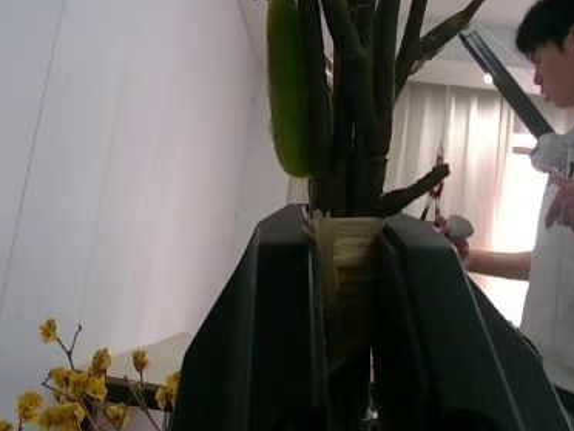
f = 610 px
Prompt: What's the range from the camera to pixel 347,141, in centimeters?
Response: 9.7 centimeters

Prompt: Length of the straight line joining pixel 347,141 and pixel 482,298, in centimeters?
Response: 3.5 centimeters

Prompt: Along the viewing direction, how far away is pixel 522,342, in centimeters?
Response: 7.0 centimeters

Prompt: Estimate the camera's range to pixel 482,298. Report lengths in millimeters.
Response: 74 millimeters

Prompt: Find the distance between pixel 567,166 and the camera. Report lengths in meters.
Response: 1.147 meters

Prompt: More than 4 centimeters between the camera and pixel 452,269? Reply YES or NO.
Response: YES

